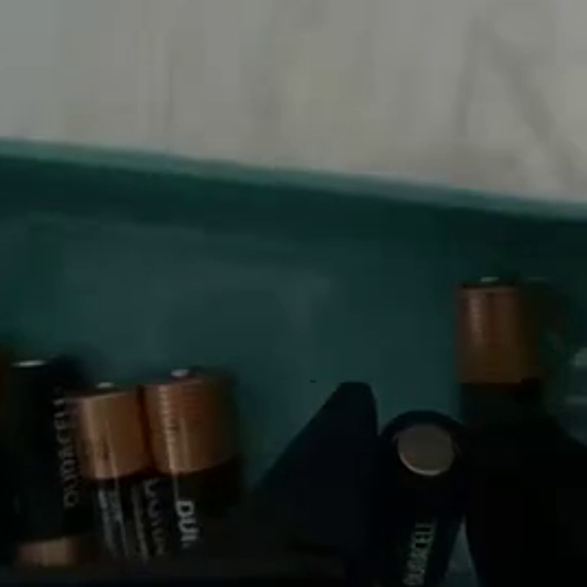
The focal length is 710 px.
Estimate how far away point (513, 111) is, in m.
0.13
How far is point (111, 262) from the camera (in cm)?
14.3
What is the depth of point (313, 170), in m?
0.14
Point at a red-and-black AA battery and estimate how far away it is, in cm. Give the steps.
Pixel: (45, 381)
Opposite edges: (9, 465), (77, 459)
Apparent span = sqrt((77 - 9)**2 + (465 - 459)**2) = 68 px
Real span ~ 1.3 cm
Depth = focal length * real span / apparent span = 710 * 1.3 / 68 = 13.6 cm
